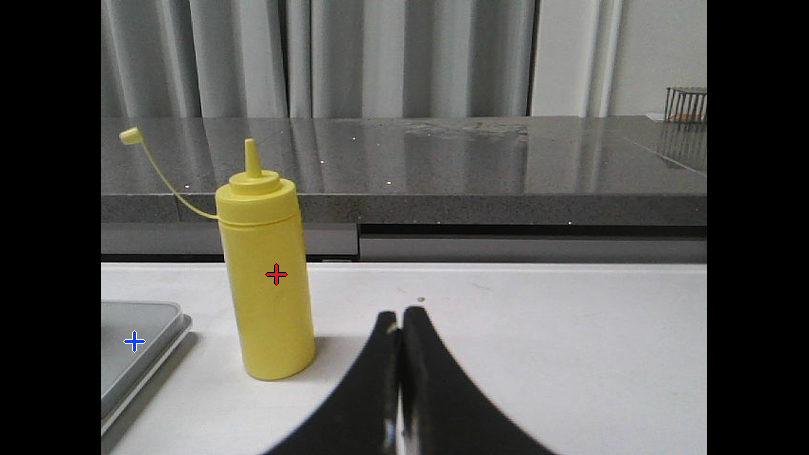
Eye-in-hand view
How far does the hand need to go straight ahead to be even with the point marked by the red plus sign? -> about 23 centimetres
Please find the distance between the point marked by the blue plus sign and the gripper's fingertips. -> about 37 centimetres
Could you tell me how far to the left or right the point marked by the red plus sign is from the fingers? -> left by 10 centimetres
